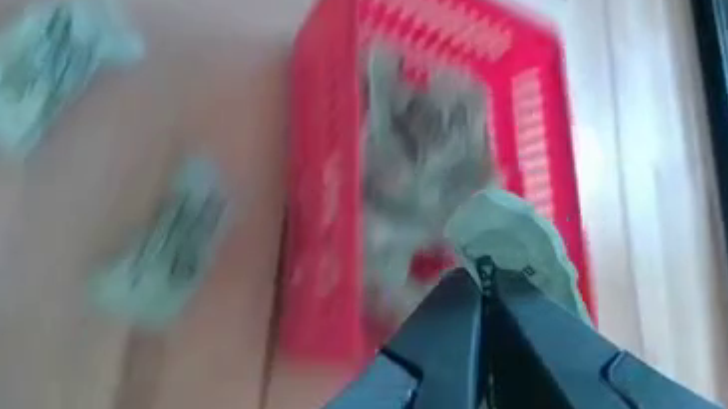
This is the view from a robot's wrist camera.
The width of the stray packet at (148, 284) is 2 centimeters.
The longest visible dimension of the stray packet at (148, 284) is 5 centimeters.
